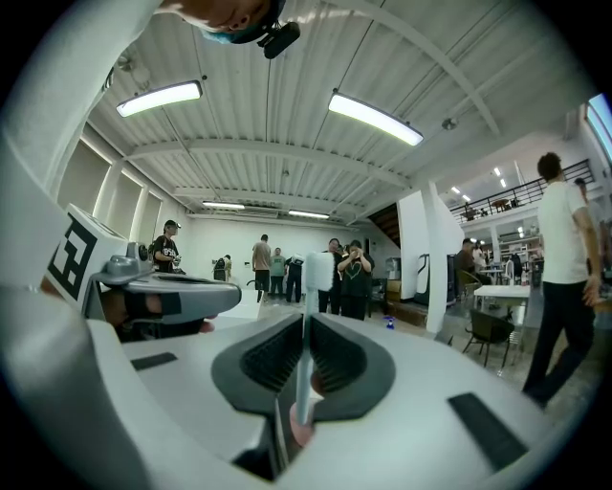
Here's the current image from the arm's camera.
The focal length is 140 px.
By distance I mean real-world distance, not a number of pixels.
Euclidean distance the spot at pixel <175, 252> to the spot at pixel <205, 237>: 234.5 cm
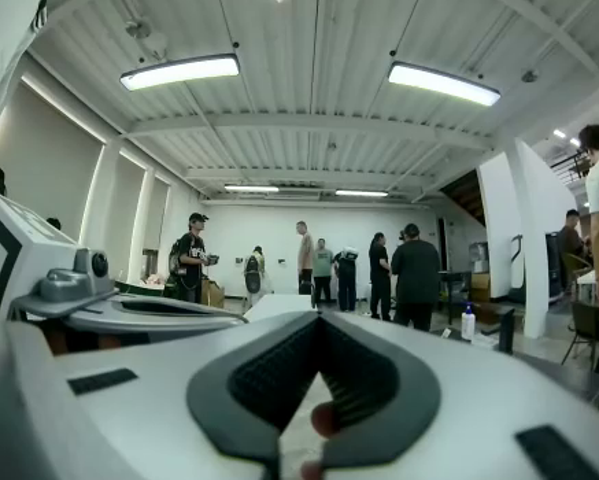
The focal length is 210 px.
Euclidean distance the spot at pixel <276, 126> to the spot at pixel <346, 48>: 115.8 cm
